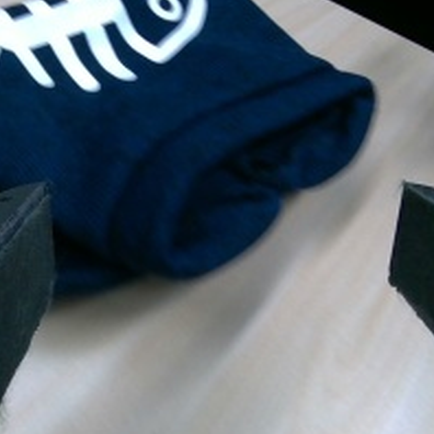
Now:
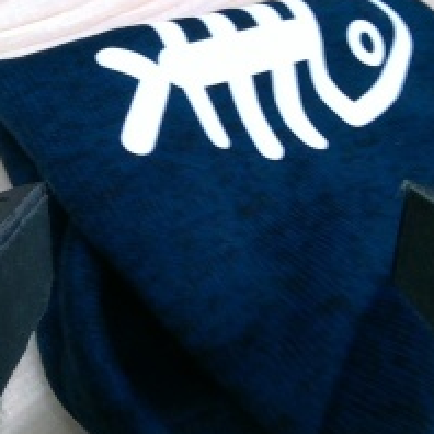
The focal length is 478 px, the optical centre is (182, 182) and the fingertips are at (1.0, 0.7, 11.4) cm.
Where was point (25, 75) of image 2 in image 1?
out of view
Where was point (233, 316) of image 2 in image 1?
[48, 177]
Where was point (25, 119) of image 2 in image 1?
out of view
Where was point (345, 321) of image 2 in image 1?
[122, 165]
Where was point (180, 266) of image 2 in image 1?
[7, 151]
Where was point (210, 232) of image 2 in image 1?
[31, 132]
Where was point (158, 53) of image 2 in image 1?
out of view
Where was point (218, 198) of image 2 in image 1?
[41, 115]
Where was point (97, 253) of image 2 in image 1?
out of view
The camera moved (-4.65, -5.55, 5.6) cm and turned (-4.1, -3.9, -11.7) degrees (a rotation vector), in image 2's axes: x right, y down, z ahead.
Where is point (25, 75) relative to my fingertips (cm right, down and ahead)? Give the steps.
In image 1: out of view, so can't triangulate
Depth by eye ≈ 14.0 cm
Right of the camera = (x - centre x) × depth / focal length = (25 - 182) × 14.0 / 478 = -4.6 cm
Down from the camera = (y - centre y) × depth / focal length = (75 - 182) × 14.0 / 478 = -3.1 cm
Offset = (right, down, depth) - fingertips = (-4.6, -3.1, 14.0) - (1.0, 0.7, 11.4) = (-5.6, -3.8, 2.6) cm
Between the fingers? no
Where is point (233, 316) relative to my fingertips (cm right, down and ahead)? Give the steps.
In image 1: (48, 177)
Lens distortion: small
With the camera's turn undone = (48, 177) rotated by (4.1, 3.9, 11.7) degrees = (89, 120)
Parallax in y = 120 - 316 = -196 px
Pixels from centre = 120 - 182 = -62 px
Depth = (focal length × move down - pixels from centre × move ahead) / parallax = (478 × (-5.55) - (-62) × 5.6) / (-196) = (-2652.9 - (-347.2)) / (-196) = -2305.7 / (-196) = 11.8 cm
Right of the camera = (x - centre x) × depth / focal length = (233 - 182) × 11.8 / 478 = 1.3 cm
Down from the camera = (y - centre y) × depth / focal length = (316 - 182) × 11.8 / 478 = 3.3 cm
Offset = (right, down, depth) - fingertips = (1.3, 3.3, 11.8) - (1.0, 0.7, 11.4) = (0.3, 2.6, 0.4) cm
Between the fingers? no
